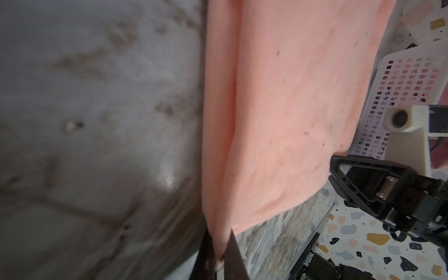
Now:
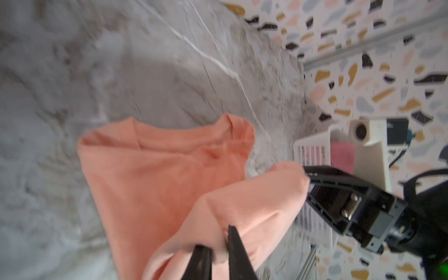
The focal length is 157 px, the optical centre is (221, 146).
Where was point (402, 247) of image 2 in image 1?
moved
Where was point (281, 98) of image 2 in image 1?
out of view
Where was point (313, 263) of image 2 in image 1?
[327, 219]
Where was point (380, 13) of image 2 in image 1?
out of view
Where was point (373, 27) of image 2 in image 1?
out of view
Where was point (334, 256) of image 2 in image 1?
[353, 216]
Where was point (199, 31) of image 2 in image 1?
out of view
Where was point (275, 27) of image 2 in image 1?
out of view
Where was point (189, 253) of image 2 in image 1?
moved
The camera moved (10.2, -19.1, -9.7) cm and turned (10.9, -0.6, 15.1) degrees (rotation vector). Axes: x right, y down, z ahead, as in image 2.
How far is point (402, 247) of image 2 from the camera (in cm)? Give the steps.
Same point in image 1: it moved, so can't triangulate
Depth: about 19.4 cm
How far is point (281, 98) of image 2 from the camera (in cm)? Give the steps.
Same point in image 1: out of view, so can't triangulate
Depth: about 45.7 cm
